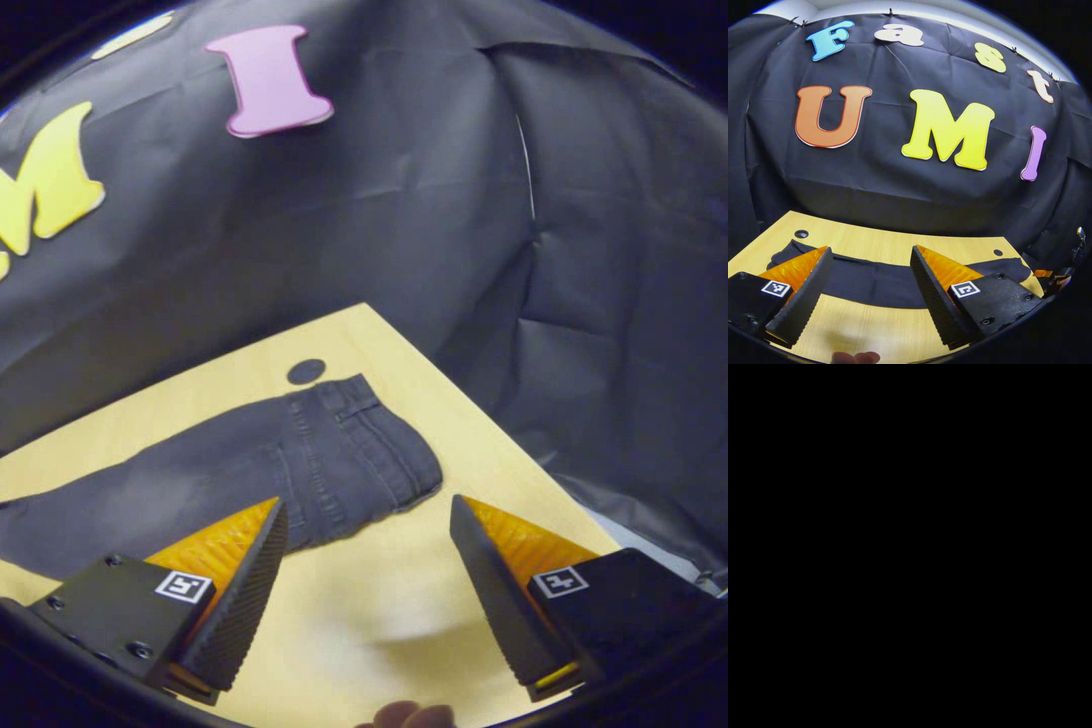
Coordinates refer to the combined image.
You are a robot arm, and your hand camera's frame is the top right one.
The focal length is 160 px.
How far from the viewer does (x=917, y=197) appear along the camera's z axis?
0.63 metres

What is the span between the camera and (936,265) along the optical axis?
106 millimetres

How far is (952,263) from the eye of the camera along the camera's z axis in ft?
0.35

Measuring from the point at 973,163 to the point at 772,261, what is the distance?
789mm

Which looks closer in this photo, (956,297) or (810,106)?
(956,297)

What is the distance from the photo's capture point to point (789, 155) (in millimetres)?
530

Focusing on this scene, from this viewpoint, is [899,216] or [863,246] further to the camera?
[899,216]

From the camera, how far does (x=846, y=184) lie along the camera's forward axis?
58.6 cm

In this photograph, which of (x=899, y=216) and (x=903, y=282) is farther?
(x=899, y=216)

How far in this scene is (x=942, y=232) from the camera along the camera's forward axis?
0.71 meters

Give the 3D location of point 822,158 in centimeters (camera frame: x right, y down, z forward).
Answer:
(-33.2, -10.9, 55.2)

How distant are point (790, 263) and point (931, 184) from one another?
568 mm

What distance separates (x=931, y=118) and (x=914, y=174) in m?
0.25

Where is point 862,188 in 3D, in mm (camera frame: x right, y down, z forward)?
(-182, 27, 597)

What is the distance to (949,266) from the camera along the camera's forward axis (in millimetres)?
104

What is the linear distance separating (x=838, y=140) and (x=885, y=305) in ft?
2.04

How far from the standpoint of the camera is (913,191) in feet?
2.05

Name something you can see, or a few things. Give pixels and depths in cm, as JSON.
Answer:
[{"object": "jeans", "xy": [876, 283], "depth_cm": 34.2}]
